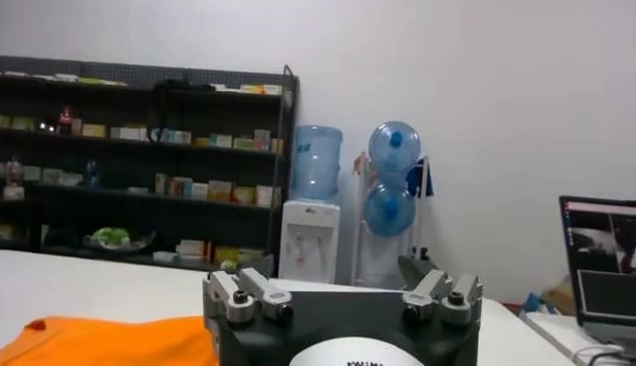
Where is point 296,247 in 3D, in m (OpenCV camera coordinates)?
(-0.129, 0.313, 1.707)

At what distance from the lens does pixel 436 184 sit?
1991 mm

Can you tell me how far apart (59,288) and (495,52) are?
7.388 feet

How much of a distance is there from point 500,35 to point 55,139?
2.90 meters

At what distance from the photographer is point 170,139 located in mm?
1930

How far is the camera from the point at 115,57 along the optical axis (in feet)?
6.98

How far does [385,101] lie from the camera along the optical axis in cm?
200.2

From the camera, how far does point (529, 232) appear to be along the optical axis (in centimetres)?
195.0

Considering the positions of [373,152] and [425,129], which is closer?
[373,152]

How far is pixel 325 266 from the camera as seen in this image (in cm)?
170.8

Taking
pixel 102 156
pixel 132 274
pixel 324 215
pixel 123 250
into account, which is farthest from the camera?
pixel 102 156

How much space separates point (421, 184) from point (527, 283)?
3.207 ft

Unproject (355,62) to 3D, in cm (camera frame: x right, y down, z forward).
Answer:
(20.6, -76.0, 200.9)

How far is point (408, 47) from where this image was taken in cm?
198.0

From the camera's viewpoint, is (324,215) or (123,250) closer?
(324,215)

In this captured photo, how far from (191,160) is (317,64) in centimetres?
100.4

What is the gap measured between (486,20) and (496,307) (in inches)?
73.51

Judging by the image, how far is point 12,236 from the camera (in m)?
2.06

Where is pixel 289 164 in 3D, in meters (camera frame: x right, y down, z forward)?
(-0.197, -0.136, 2.035)

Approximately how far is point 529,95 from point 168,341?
7.224ft

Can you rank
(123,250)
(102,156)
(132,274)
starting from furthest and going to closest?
(102,156) > (123,250) > (132,274)

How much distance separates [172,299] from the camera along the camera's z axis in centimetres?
59.1

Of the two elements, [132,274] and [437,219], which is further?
[437,219]
